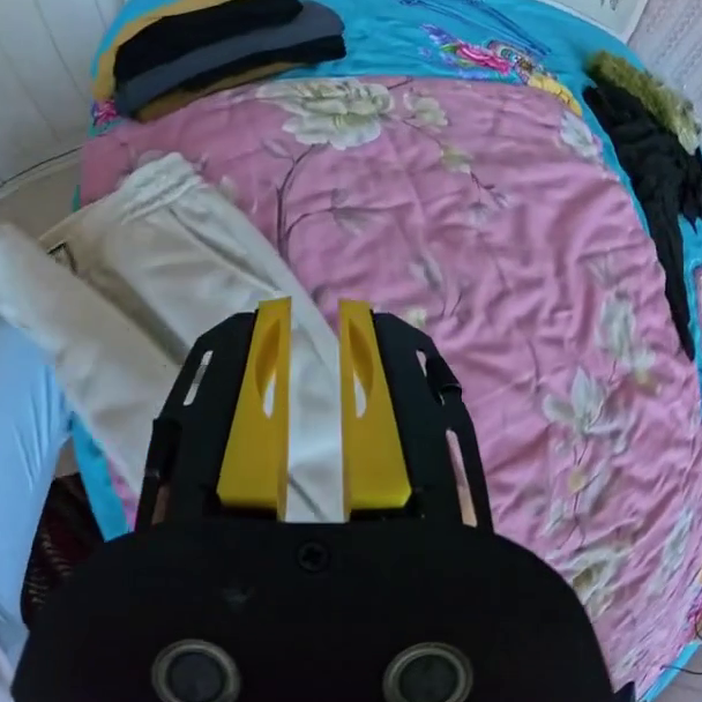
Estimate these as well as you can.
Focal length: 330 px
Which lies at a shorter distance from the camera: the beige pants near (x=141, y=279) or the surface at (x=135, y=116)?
the beige pants near (x=141, y=279)
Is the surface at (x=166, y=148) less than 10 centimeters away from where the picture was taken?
no
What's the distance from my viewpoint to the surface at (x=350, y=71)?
38.2 centimeters
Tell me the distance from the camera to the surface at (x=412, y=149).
36.2 centimeters
